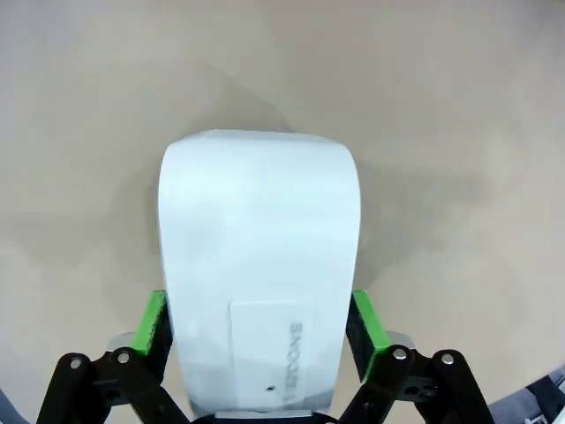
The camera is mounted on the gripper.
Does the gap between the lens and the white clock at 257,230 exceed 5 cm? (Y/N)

Y.

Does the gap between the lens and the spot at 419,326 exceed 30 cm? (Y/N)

N.

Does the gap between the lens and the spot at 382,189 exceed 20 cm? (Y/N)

N.

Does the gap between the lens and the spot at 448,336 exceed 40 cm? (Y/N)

N.

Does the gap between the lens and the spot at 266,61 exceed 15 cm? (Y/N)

N.

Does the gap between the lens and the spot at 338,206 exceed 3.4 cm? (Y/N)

Y.

